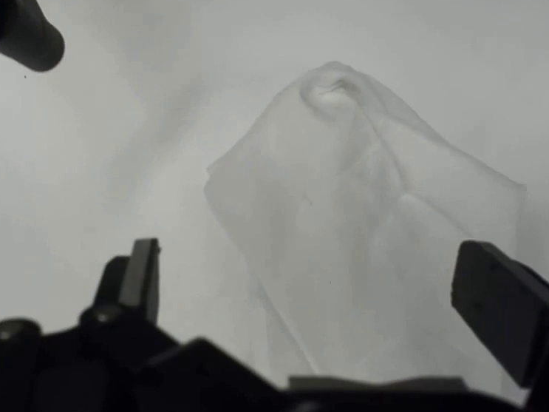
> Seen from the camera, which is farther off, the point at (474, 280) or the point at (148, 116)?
The point at (148, 116).
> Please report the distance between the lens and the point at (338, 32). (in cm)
About 43.1 centimeters.
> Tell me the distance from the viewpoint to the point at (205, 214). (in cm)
About 43.2 centimeters.
